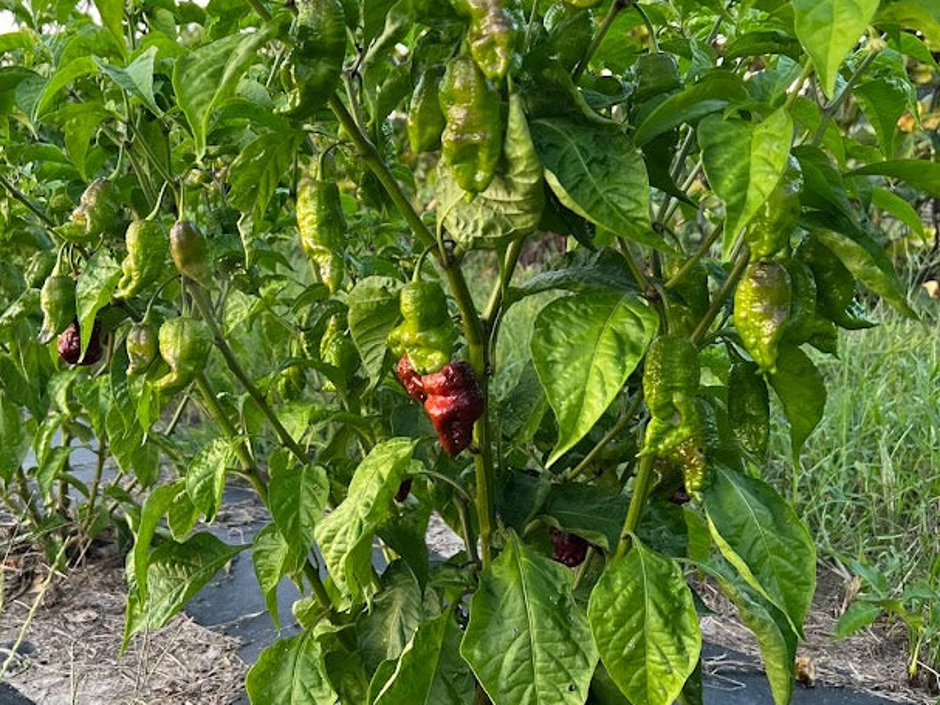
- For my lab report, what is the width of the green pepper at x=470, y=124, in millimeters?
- 23 mm
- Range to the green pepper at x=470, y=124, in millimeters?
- 509 mm
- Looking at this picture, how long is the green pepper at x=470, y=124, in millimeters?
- 55 mm
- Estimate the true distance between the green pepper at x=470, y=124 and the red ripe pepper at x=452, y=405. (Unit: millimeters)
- 142 mm
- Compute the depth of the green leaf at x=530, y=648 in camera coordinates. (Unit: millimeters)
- 598 mm
